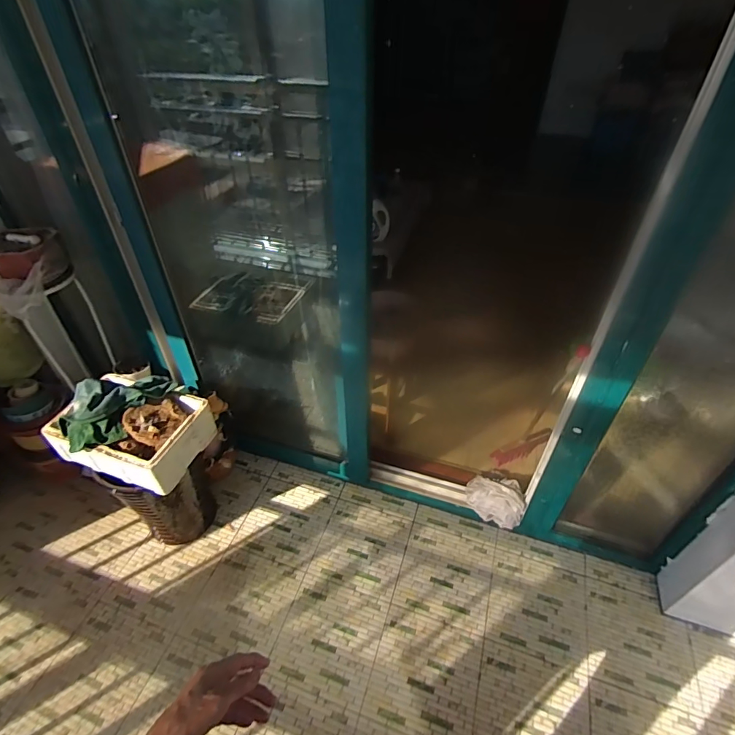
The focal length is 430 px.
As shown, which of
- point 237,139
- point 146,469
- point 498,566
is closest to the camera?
point 146,469

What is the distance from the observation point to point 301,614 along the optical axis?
137.3cm

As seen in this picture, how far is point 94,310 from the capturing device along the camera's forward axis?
62.41 inches

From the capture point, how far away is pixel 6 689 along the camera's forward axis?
1248mm

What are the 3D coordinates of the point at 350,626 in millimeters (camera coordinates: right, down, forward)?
(-54, 817, 1344)

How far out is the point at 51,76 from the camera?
1.044 metres

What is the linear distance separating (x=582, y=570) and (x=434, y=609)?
540 millimetres

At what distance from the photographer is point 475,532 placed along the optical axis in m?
1.575

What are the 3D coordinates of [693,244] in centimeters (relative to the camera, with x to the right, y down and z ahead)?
(61.9, -23.3, 80.9)

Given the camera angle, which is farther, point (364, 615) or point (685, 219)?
point (364, 615)

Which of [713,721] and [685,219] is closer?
[685,219]

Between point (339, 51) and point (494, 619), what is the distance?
1.573 meters

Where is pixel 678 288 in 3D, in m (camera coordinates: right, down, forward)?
(0.648, -0.165, 0.888)

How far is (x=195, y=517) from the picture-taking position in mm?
1547

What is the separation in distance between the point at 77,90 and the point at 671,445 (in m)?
2.212

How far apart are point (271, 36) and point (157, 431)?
6.777 feet

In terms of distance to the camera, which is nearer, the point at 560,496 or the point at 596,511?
the point at 560,496

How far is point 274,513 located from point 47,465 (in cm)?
91.6

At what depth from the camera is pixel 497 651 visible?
129.7 cm

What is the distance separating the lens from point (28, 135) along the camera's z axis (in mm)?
1574

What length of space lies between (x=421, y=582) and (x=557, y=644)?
0.442m

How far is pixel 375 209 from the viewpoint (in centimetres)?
232.1

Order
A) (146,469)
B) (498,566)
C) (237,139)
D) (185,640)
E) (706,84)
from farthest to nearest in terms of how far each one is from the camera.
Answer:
(237,139) > (498,566) > (185,640) > (146,469) > (706,84)
